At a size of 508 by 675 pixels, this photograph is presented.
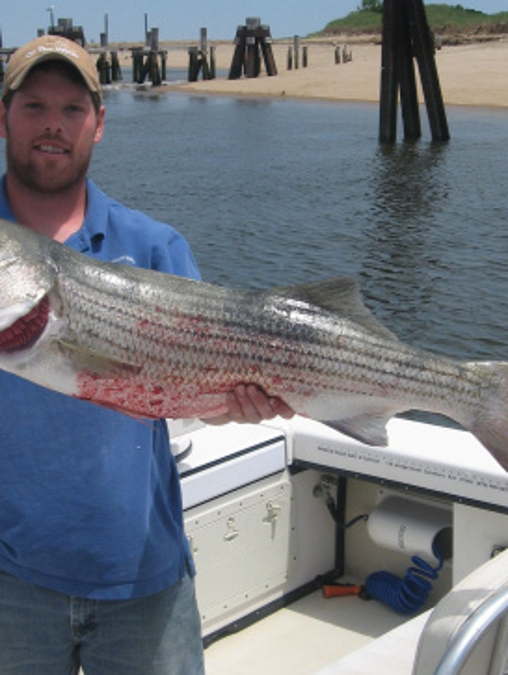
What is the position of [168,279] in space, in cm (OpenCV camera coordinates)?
(-21, -14, 265)

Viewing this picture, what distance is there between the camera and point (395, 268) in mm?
18621

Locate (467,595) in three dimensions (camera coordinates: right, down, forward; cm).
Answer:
(51, 62, 259)

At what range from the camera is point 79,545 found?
104 inches

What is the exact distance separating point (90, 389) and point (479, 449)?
9.08ft

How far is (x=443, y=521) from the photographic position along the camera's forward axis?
4.95 m

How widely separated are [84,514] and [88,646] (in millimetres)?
395

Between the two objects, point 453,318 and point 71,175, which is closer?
point 71,175

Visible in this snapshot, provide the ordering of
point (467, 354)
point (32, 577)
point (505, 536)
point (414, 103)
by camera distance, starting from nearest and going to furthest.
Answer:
point (32, 577) → point (505, 536) → point (467, 354) → point (414, 103)

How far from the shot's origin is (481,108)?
155ft

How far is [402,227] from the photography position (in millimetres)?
22293

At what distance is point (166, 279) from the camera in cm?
265

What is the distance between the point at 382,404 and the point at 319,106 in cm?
5239

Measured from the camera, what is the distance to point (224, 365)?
2641mm

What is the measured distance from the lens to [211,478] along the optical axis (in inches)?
185

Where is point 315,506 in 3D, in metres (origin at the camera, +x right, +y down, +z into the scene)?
(0.30, 0.84, 5.35)

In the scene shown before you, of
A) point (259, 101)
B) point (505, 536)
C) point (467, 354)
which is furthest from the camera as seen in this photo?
point (259, 101)

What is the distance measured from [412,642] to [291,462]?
1.85 metres

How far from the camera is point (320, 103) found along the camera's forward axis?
2197 inches

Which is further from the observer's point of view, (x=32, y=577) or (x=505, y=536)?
(x=505, y=536)

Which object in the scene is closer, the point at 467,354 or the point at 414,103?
the point at 467,354

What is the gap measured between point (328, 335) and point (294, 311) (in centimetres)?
10

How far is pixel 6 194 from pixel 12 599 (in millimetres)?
1055
